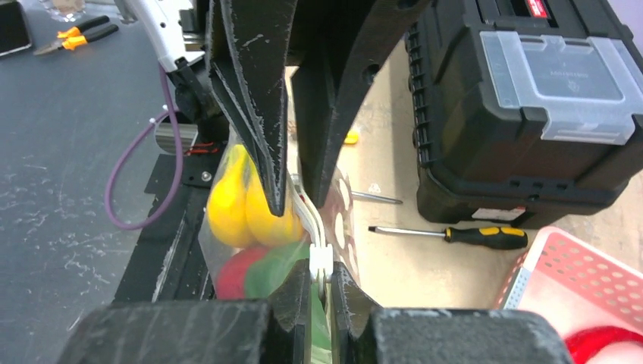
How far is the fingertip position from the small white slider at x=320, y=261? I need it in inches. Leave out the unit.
0.4
